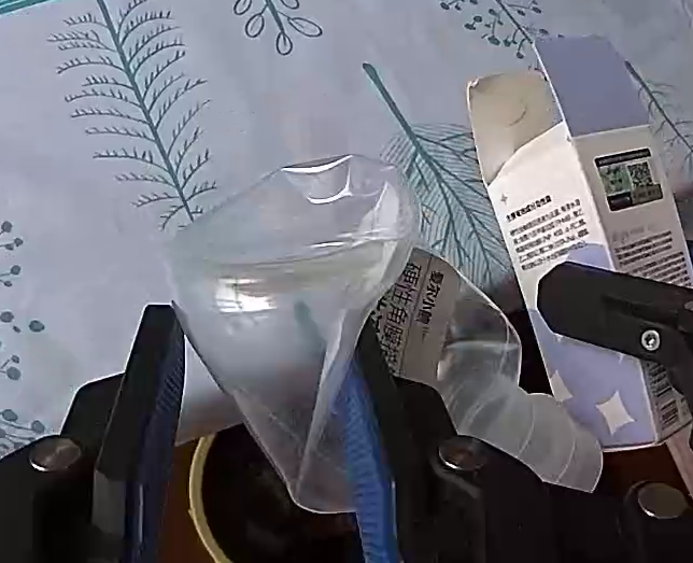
distance camera the spot at pixel (475, 464)
Roughly is fine. Say it as you would aloud. Eight centimetres.
How far is the spot at pixel (613, 533) to the spot at pixel (283, 545)? Roughly is fine. Say it as you would aloud. Seventy-four centimetres.
Judging by depth only, is the spot at pixel (658, 130) nearer to the viewer than the spot at pixel (460, 460)? No.
Is the distance from the camera to the spot at pixel (613, 533) greater than the distance to the spot at pixel (47, 195)? No.
How far would I have to move to get from the spot at pixel (595, 220) to the spot at pixel (460, 460) in a straight line? Roughly is fine. Say it as you would aloud. Ten centimetres.
Can you estimate how far the spot at pixel (658, 130) is from the spot at pixel (47, 195)? Roughly is fine. Say it as you would aloud. Thirty-two centimetres.
